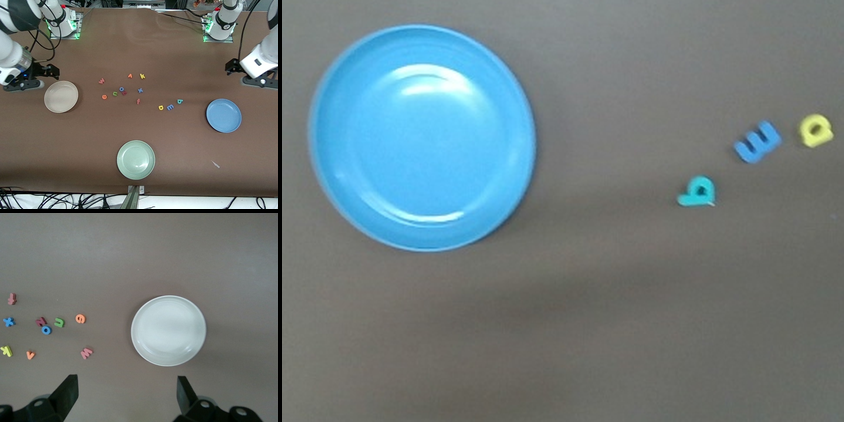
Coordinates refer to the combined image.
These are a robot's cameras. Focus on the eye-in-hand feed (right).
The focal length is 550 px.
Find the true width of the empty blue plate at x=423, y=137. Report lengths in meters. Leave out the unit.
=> 0.200
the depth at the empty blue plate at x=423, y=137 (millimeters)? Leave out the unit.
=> 499
